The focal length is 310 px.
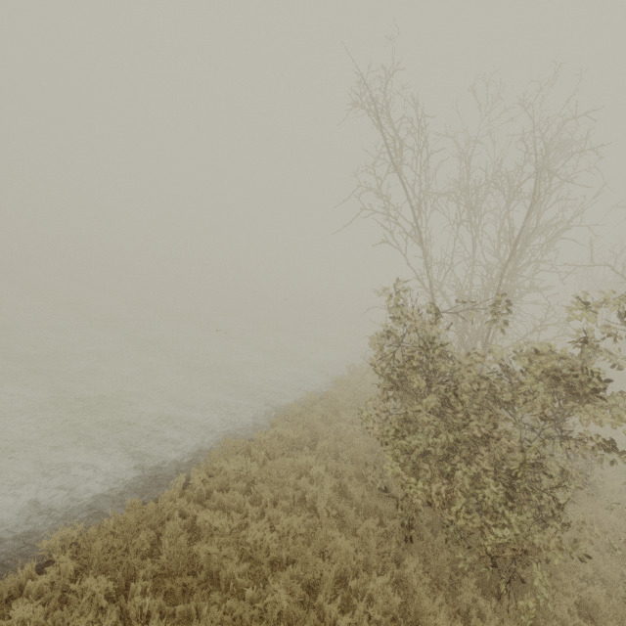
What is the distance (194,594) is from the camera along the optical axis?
530 centimetres

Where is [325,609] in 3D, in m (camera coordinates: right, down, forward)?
(0.20, 4.91, 5.18)

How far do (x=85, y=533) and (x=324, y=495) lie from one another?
4.80 metres

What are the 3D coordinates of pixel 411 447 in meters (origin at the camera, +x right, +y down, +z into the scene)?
(1.96, 2.68, 6.24)

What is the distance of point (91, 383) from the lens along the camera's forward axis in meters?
12.7

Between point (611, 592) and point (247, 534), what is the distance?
24.6 ft

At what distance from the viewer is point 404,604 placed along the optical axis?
18.7ft

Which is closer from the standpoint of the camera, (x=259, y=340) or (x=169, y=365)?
(x=169, y=365)

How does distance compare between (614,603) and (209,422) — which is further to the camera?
(209,422)

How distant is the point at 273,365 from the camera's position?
58.4 ft

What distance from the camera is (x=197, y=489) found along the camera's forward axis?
716 centimetres

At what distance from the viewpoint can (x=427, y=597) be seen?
220 inches

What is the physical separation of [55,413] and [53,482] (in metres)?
3.95

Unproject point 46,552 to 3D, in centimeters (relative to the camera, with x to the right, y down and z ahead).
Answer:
(-456, 409, 535)

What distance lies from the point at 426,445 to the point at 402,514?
6.37 feet

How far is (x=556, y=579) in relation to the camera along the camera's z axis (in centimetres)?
633

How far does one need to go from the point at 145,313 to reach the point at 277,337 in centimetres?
1080

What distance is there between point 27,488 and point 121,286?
31.4 meters

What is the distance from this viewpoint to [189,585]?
4.97 meters

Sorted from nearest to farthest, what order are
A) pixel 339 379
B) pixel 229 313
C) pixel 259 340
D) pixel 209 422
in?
1. pixel 209 422
2. pixel 339 379
3. pixel 259 340
4. pixel 229 313

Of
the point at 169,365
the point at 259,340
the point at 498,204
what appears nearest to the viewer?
the point at 498,204

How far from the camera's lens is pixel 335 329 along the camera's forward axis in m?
28.9

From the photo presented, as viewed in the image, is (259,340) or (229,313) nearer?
(259,340)
